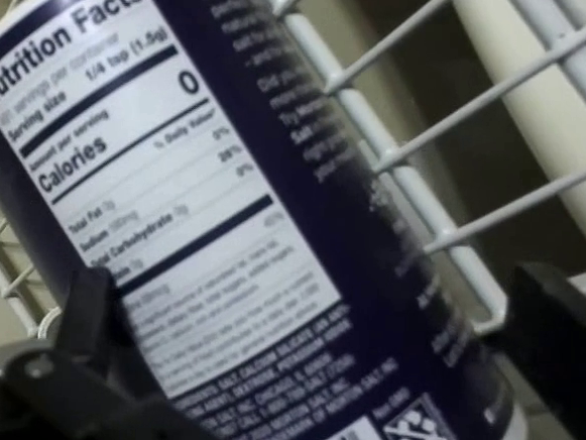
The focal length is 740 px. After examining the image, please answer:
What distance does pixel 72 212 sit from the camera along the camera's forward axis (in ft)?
0.49

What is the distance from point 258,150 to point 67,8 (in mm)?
49

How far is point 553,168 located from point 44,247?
0.25m

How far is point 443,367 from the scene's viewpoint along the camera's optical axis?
15.8cm

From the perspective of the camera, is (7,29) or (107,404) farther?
(7,29)

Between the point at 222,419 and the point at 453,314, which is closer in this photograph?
the point at 222,419

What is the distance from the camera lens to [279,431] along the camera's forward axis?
145 millimetres

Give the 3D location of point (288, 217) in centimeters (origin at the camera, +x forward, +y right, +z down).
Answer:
(15.1, -0.1, -0.1)

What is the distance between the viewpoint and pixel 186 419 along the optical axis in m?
0.09

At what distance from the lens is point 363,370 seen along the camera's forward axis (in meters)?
0.15

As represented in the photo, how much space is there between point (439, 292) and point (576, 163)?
189 millimetres

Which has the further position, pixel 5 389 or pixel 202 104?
pixel 202 104

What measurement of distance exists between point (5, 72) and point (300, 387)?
3.50 inches

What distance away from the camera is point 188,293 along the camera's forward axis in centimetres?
14.7

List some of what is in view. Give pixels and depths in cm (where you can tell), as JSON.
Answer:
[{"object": "wire shelf", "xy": [570, 31]}, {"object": "can", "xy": [228, 204], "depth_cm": 14.8}]

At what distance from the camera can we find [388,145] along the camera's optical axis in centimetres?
20.3

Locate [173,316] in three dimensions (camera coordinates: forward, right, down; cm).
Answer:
(14.8, -2.4, 1.9)

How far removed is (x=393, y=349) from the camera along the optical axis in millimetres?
153
